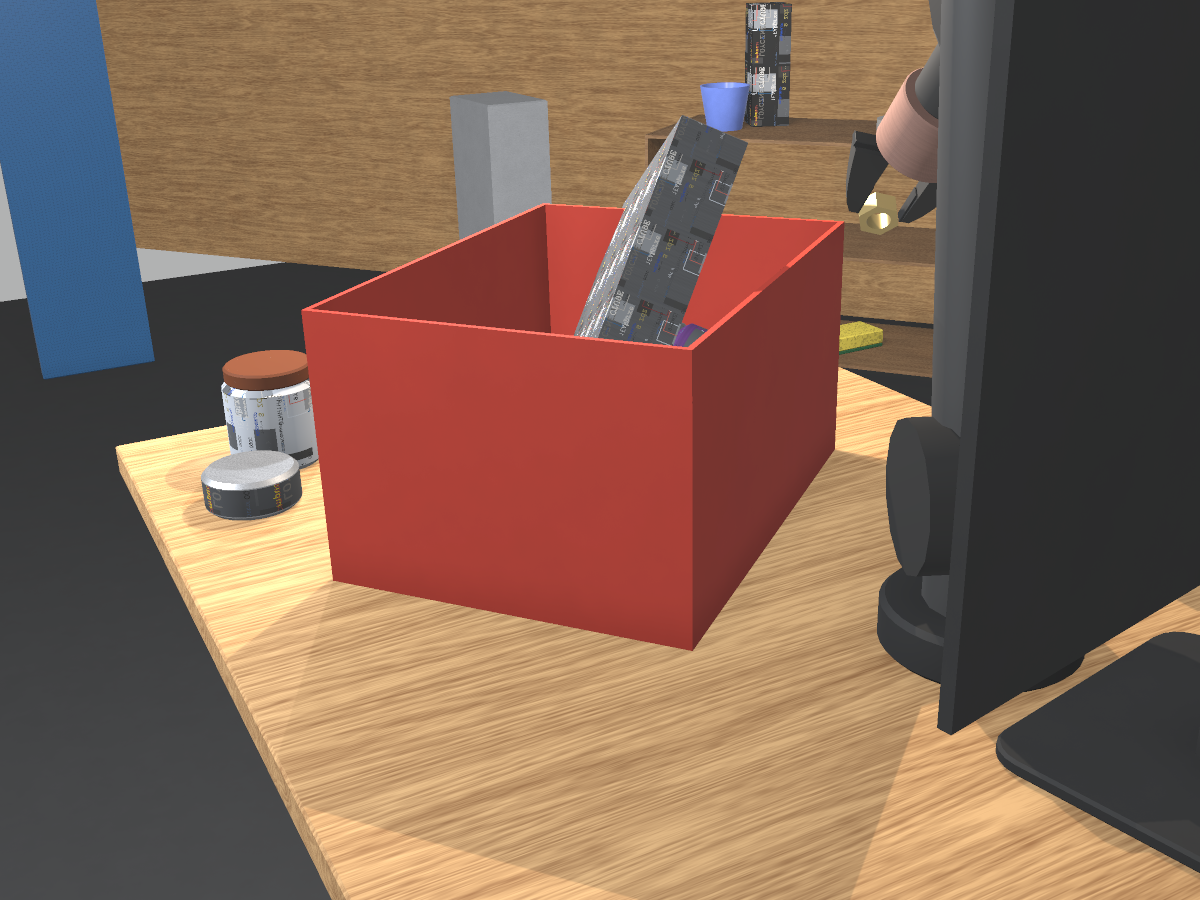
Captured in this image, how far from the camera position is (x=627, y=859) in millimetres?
711

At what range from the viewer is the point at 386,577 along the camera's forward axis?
3.288 ft

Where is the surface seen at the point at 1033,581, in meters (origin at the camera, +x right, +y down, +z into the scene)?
(0.197, 0.060, 0.592)

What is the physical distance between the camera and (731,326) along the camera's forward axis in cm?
89.9

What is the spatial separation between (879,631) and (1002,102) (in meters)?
0.50

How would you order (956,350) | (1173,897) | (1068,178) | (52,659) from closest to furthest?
(1068,178) < (1173,897) < (956,350) < (52,659)

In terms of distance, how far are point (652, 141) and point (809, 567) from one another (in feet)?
4.75

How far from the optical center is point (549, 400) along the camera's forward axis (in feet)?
2.91

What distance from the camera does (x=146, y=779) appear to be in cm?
219.0

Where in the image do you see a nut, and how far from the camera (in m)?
[878, 220], 1.138 m

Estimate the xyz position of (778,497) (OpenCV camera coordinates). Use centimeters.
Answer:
(14.7, 3.9, 107.6)

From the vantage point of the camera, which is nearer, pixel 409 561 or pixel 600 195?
pixel 409 561

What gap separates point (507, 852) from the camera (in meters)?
0.72

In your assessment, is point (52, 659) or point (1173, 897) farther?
point (52, 659)

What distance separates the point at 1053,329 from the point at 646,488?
1.242ft

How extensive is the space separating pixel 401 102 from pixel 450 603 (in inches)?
173.54

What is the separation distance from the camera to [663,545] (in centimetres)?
89.0

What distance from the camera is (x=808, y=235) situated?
46.48 inches

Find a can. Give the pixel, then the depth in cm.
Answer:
(251, 485), 112.3 cm
